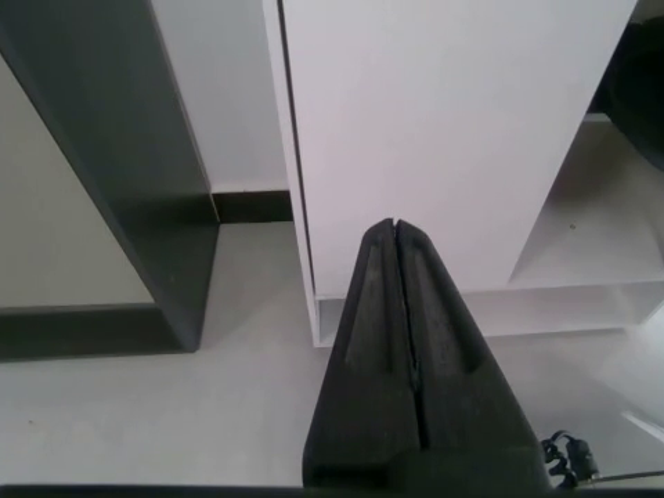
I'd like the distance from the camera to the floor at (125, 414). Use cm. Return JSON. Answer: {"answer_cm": 60.6}
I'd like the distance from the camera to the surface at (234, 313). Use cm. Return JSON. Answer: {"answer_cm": 69.5}
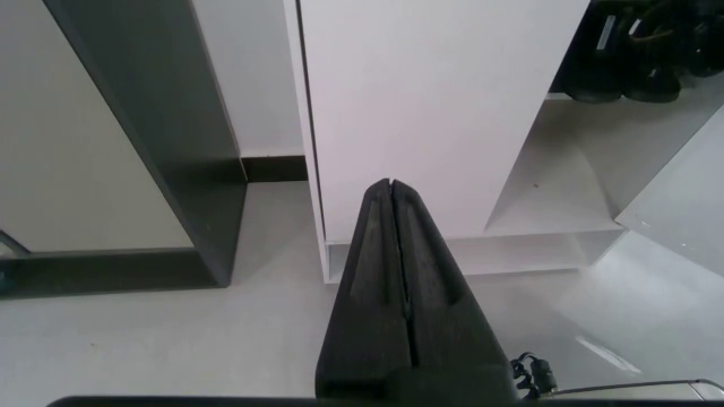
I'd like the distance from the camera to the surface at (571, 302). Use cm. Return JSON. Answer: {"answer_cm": 63.7}
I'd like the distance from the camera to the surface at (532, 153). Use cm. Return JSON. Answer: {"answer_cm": 65.6}
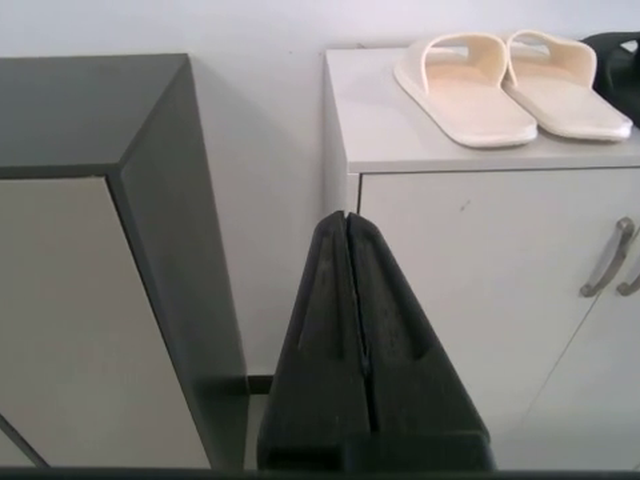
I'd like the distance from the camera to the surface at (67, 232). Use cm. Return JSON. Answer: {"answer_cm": 36.3}
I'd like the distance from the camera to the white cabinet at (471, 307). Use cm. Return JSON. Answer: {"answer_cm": 41.2}
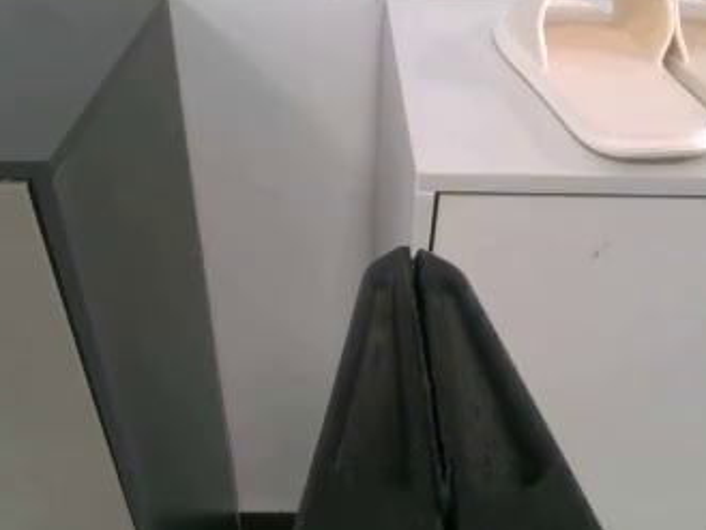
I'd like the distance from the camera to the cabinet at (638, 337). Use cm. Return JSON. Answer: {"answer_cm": 37.3}
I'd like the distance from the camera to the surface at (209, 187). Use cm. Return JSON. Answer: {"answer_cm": 64.4}
